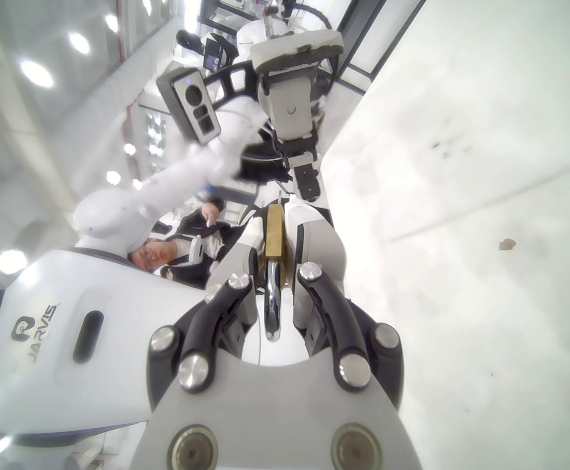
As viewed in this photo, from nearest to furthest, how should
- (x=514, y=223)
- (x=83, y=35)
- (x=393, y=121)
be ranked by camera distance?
(x=514, y=223)
(x=393, y=121)
(x=83, y=35)

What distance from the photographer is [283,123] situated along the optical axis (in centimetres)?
21.4

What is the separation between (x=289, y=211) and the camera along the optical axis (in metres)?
0.106

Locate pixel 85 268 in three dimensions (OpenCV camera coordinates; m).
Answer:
(-0.307, 0.064, 0.321)

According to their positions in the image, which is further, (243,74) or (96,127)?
(96,127)

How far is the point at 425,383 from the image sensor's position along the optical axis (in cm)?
24.3

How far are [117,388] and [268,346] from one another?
233 millimetres

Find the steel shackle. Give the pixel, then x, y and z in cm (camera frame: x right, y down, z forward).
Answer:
(272, 308), at (-0.4, 3.6, 9.6)

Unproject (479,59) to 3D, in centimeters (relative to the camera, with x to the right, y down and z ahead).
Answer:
(24.6, -20.9, 23.8)

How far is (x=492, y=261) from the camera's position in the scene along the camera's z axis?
0.205m

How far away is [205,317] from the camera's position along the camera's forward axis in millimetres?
69

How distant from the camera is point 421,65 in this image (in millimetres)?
324

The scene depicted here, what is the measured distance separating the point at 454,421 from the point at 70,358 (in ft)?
1.506

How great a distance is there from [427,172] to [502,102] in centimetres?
10.7

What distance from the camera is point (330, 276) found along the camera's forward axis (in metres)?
0.090

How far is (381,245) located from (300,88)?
26.5cm

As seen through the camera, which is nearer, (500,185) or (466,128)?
(500,185)

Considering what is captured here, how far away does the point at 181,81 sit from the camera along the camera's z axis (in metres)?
0.185
